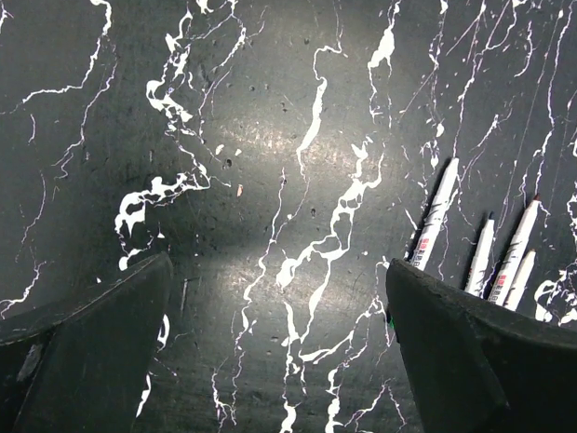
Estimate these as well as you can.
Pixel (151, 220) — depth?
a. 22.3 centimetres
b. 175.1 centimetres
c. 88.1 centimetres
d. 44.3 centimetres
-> a. 22.3 centimetres
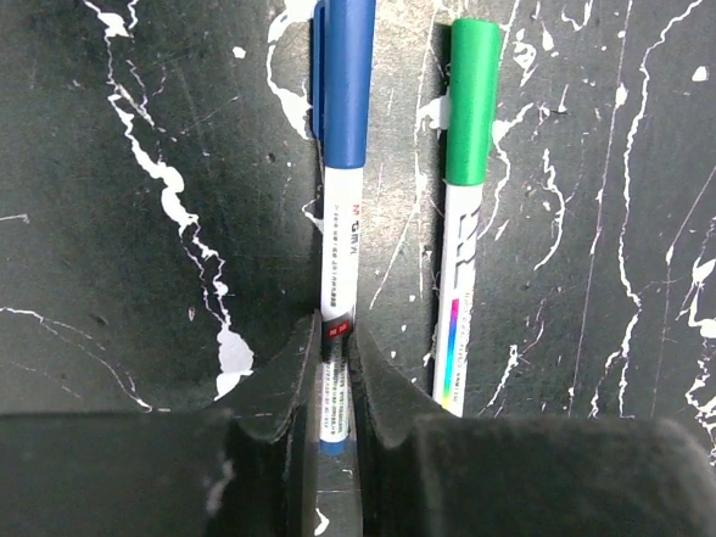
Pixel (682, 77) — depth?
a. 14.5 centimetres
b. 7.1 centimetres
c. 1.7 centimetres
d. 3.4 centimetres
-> a. 14.5 centimetres
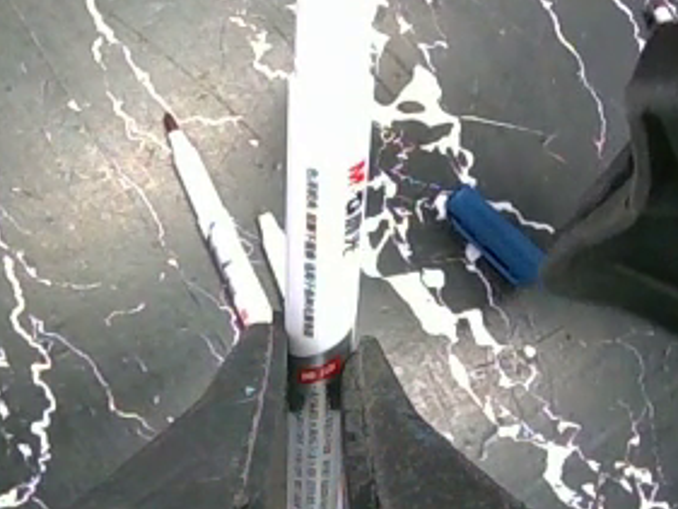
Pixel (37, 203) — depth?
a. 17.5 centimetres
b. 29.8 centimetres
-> b. 29.8 centimetres
